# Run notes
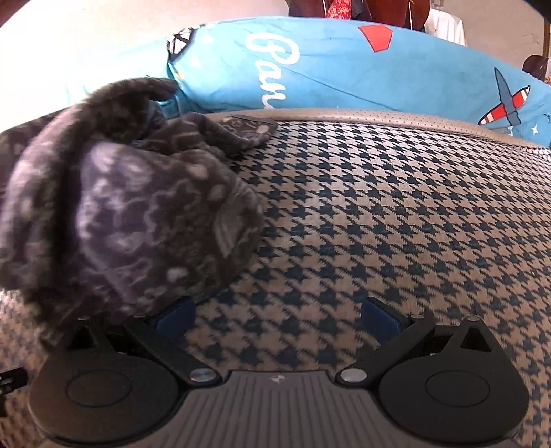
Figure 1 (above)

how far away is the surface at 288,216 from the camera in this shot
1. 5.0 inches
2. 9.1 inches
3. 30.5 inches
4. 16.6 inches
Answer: 2.
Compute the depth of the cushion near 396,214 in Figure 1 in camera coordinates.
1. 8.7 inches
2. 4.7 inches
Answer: 1.
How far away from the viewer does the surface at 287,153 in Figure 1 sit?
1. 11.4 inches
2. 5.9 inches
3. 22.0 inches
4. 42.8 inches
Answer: 1.
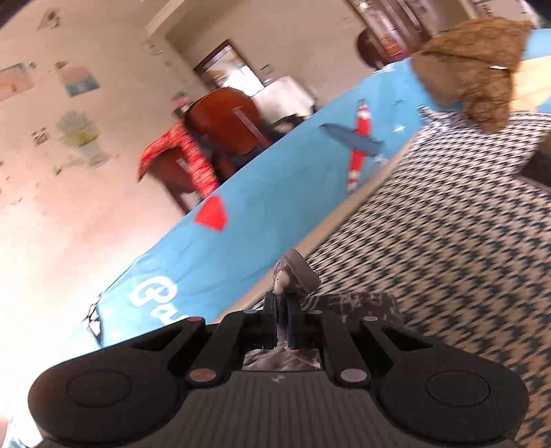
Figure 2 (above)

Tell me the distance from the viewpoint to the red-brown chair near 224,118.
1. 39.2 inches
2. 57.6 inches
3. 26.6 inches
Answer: 1.
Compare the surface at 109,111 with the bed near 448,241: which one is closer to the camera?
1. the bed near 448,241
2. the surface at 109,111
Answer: 1.
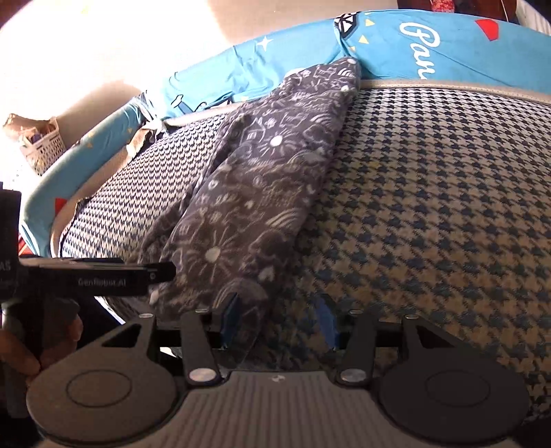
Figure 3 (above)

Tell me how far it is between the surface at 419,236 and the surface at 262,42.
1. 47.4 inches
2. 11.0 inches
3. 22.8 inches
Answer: 3.
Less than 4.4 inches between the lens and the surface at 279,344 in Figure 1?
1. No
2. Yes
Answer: 1.
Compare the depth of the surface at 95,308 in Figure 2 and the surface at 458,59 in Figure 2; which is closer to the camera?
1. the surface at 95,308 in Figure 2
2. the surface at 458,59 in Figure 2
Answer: 2.
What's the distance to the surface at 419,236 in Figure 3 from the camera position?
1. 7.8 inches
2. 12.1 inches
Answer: 1.
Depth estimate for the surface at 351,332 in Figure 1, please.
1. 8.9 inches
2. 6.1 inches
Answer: 2.
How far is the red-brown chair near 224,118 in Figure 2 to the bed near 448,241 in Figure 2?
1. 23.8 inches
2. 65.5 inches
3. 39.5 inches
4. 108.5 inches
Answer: 3.
